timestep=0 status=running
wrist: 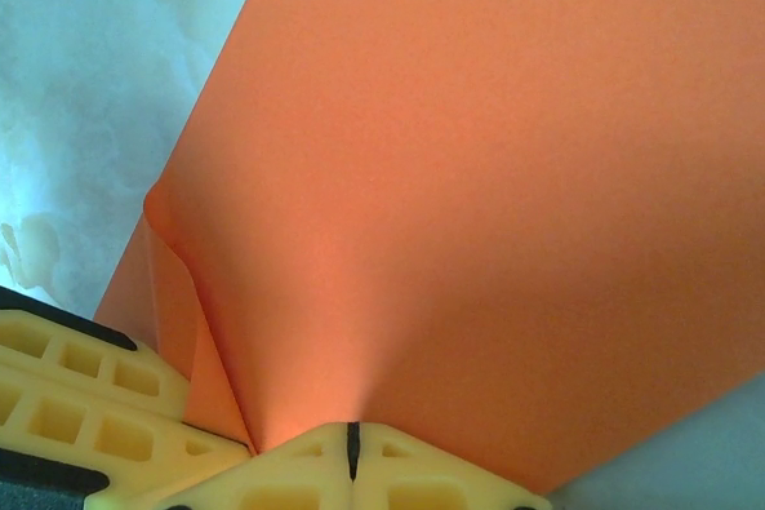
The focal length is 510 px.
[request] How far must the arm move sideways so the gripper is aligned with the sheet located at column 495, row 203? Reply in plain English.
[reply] 0.020 m right, roughly.
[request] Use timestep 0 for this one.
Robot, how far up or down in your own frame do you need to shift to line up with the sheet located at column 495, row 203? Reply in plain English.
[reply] Roughly 0.047 m up.
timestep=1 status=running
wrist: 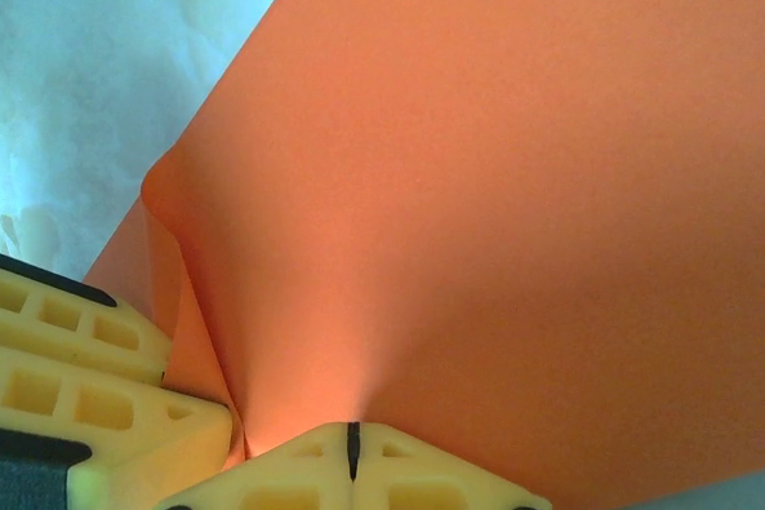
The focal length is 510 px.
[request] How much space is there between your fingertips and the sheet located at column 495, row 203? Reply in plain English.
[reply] The sheet located at column 495, row 203 is 0.051 m away.
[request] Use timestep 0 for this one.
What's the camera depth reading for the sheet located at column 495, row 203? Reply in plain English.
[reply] I'd say 0.075 m.
